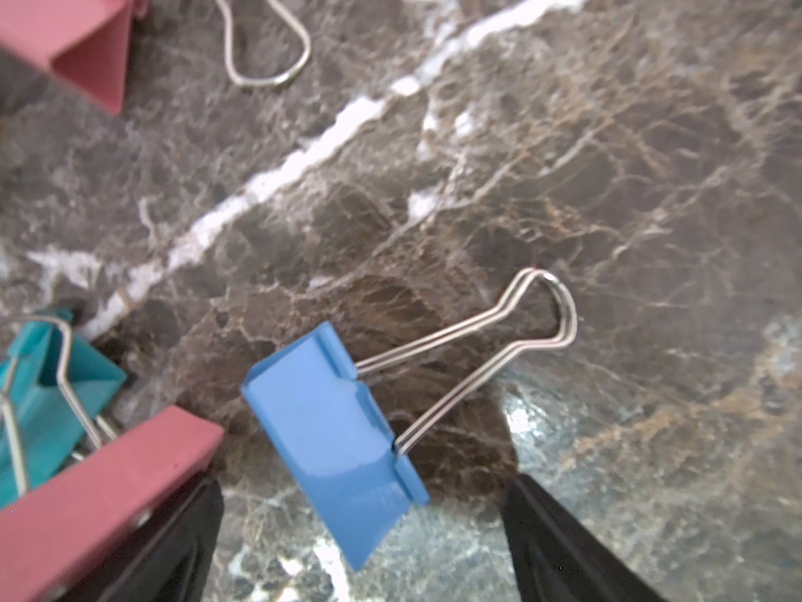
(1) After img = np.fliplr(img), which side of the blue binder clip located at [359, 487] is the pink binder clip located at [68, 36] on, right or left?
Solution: Right
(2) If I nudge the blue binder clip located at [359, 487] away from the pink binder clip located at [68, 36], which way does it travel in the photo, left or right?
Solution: Right
